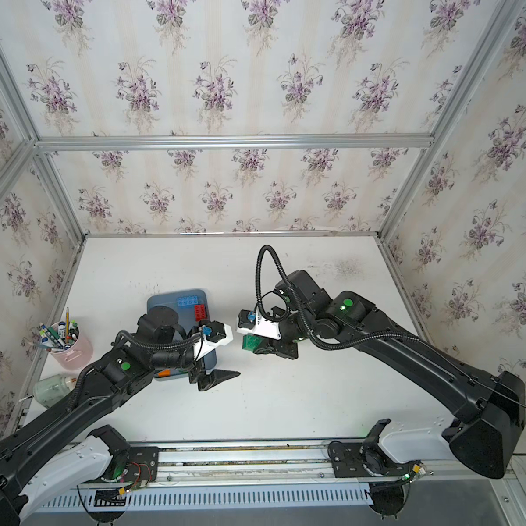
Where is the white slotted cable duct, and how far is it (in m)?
(99, 499), 0.728 m
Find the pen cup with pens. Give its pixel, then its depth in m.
(68, 345), 0.821 m
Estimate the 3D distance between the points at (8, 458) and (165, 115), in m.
0.879
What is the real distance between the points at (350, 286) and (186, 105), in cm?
78.6
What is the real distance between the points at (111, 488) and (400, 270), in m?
1.131
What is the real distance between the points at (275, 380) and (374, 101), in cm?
84.1
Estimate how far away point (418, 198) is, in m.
1.086
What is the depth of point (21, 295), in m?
0.933
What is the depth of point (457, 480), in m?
0.736
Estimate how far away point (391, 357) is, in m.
0.490
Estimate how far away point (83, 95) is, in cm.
88.5
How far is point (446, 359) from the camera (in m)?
0.453
